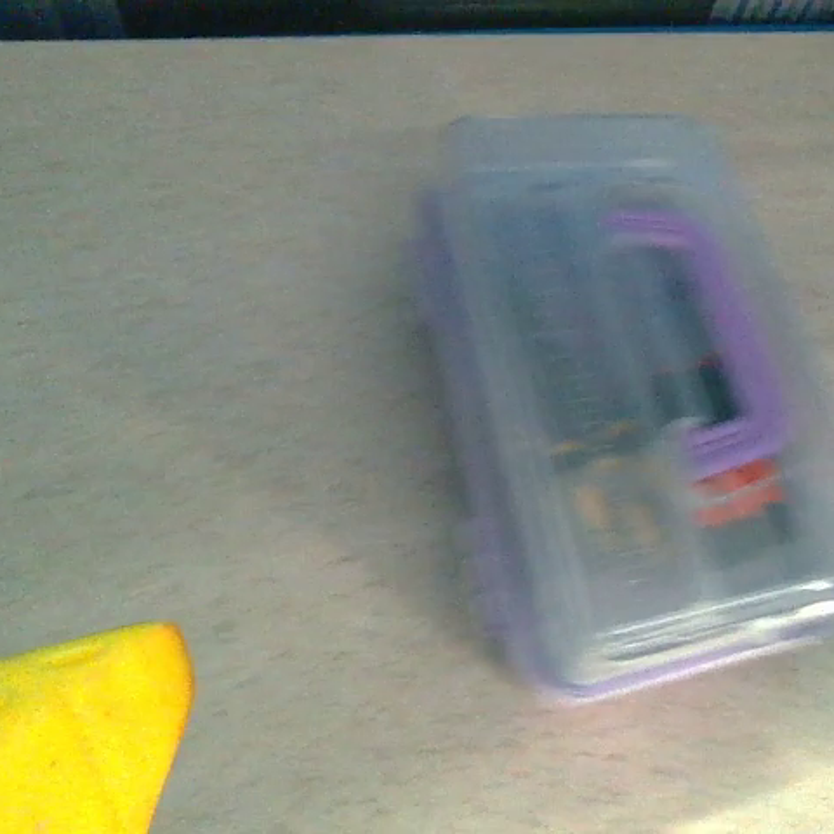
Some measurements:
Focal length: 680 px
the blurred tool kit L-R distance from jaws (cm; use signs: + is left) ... -4.2
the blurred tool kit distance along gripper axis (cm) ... 18.7
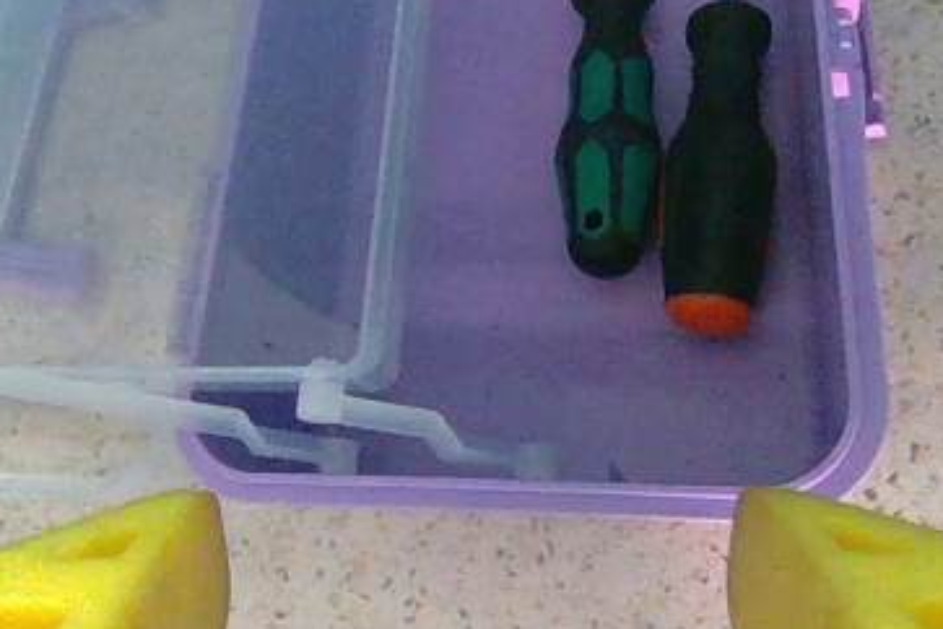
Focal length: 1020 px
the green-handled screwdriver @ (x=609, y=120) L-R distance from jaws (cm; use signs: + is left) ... -3.9
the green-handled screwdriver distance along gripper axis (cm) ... 19.2
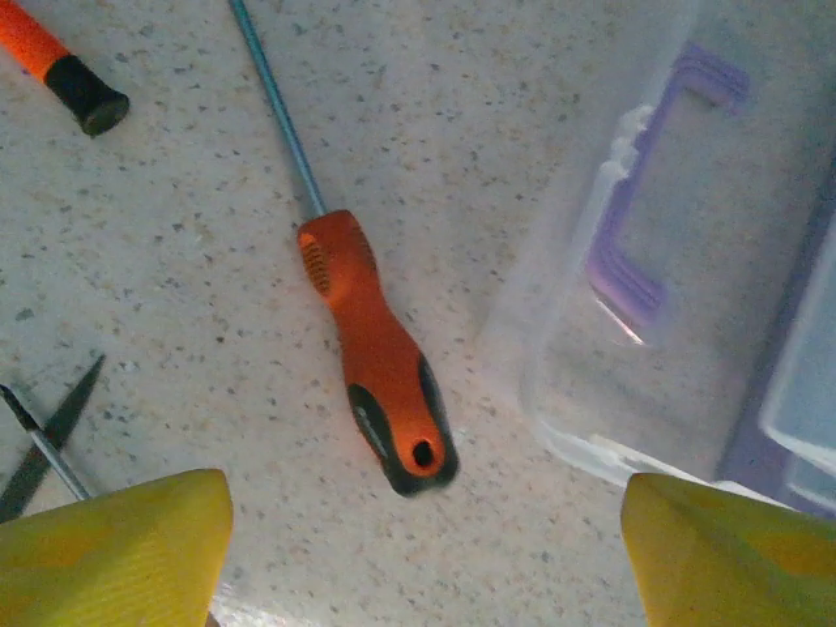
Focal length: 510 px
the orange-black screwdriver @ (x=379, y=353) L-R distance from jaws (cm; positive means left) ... 1.5
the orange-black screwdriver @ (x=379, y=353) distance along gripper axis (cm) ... 7.4
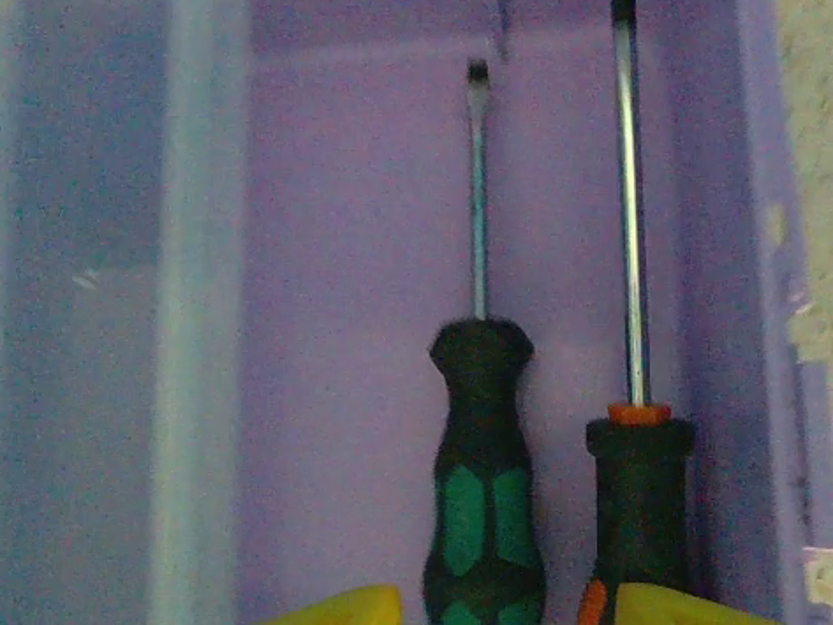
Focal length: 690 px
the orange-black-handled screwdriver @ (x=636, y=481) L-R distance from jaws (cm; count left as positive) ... -2.9
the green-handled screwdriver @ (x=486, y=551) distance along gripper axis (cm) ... 5.5
